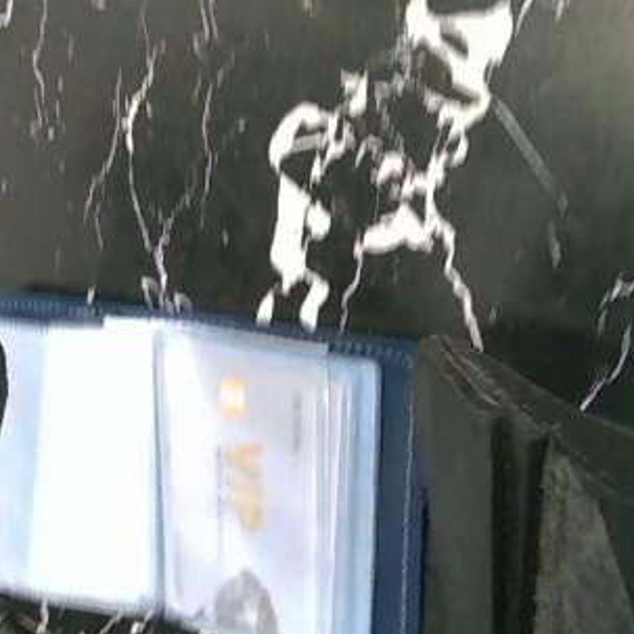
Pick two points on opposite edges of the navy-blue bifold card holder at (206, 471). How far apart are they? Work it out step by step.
Actual span ~ 9.9 cm
Opposite edges: (184, 623), (223, 316)
Span in the image = sqrt((223 - 184)**2 + (623 - 316)**2) = 309 px
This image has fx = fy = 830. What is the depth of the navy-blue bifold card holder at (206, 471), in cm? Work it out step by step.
Distance = focal length * actual span / span in the image = 830 * 9.9 / 309 = 26.6 cm
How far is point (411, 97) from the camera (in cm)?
21.1
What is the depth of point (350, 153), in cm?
22.2
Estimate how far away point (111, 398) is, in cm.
25.8
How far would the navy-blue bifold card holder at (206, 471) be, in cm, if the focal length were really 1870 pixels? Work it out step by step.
Distance = focal length * actual span / span in the image = 1870 * 9.9 / 309 = 59.9 cm
